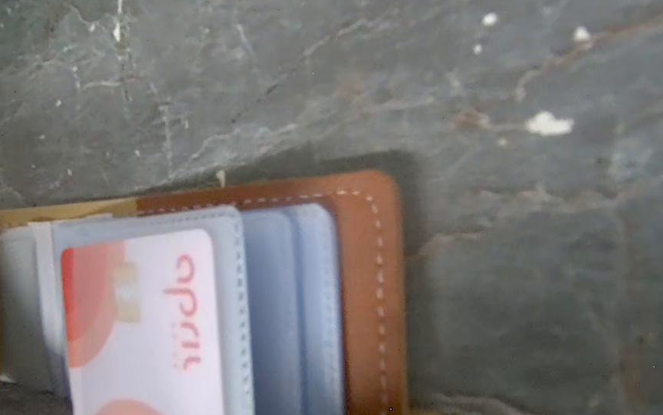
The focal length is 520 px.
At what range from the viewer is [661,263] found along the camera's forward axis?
9.5 cm

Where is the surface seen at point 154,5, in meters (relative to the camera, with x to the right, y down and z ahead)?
(-0.042, -0.044, 0.119)

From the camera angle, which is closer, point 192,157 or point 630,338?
point 630,338

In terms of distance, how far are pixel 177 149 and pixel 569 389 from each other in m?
0.088

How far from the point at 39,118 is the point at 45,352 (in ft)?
0.190

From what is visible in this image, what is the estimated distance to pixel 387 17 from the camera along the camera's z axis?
10.7 centimetres

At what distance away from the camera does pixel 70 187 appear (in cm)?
12.4

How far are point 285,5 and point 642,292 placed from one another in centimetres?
8.0

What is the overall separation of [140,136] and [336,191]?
0.169 feet

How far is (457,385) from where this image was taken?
100 millimetres

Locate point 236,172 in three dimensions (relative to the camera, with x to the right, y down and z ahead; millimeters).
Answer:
(-22, -7, 112)

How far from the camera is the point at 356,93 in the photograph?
0.107 meters

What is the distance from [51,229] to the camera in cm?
11.4

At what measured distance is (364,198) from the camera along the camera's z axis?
0.323ft

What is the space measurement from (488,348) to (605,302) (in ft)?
0.062

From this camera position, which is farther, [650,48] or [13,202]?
[13,202]

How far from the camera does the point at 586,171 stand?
98mm

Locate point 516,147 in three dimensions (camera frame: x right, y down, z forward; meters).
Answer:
(0.030, -0.009, 0.100)

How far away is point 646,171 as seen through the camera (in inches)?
3.78

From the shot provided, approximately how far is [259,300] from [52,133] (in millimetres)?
75
